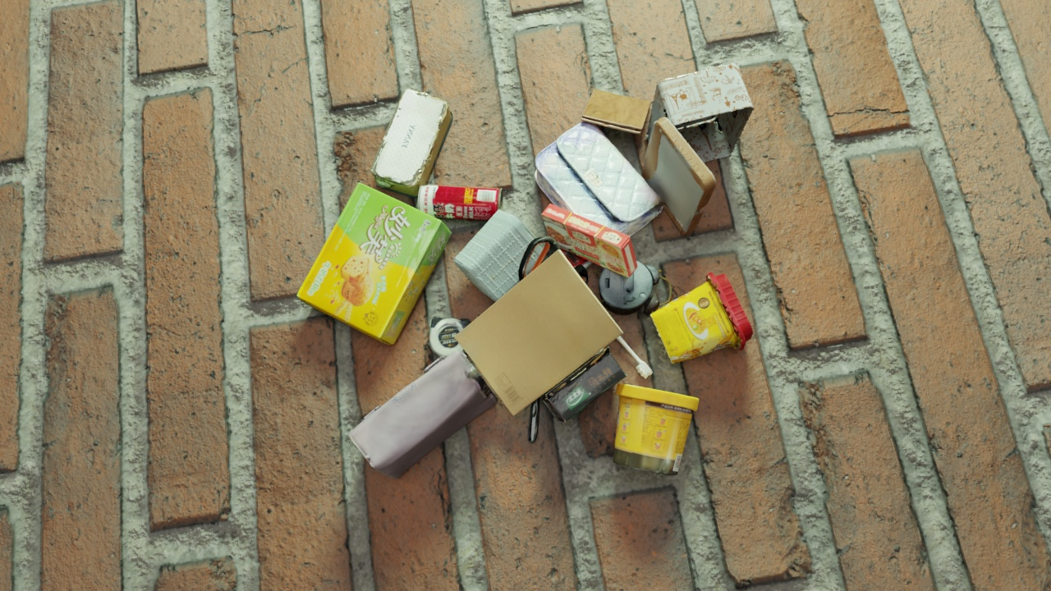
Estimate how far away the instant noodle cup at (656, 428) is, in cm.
108.6
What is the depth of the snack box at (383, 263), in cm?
118.1
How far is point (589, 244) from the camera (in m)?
1.129
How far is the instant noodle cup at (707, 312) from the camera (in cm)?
112.7
